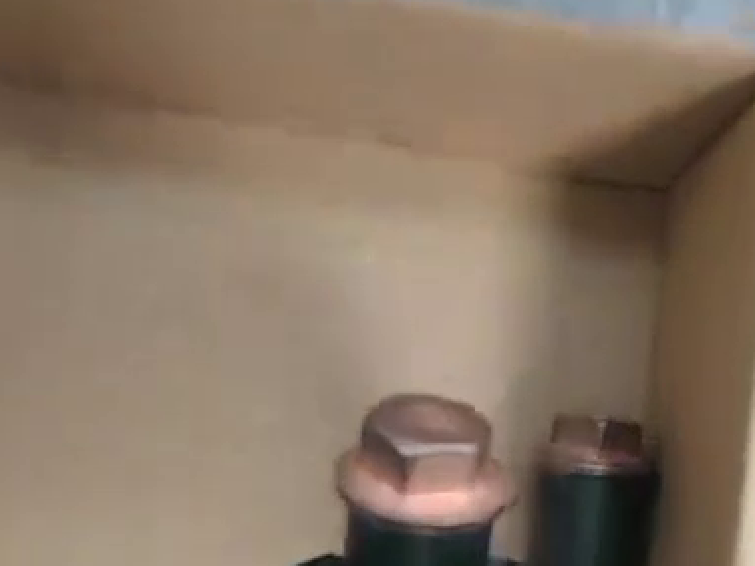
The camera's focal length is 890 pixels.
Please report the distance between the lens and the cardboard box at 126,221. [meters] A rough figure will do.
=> The depth is 0.17 m.
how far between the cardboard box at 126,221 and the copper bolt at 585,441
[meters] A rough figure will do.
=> About 0.09 m apart.
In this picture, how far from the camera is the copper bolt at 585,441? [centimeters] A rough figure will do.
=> Maybe 14 cm.
